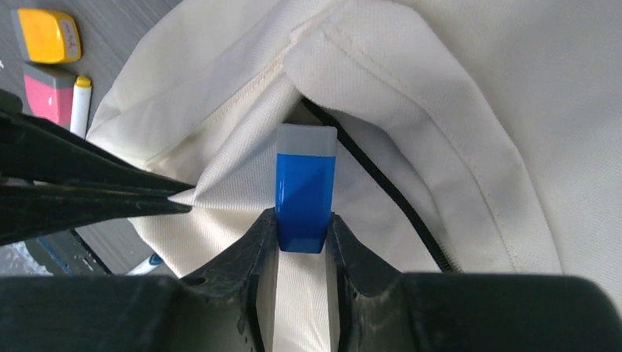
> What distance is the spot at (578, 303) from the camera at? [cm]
approx. 3.3 centimeters
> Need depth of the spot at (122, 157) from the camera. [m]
approx. 0.210 meters
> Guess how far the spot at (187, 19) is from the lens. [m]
approx. 0.191 meters
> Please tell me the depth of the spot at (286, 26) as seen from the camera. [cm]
approx. 14.3 centimeters
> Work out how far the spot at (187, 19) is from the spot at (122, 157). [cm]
approx. 9.3 centimeters
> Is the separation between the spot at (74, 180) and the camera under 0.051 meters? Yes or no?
no
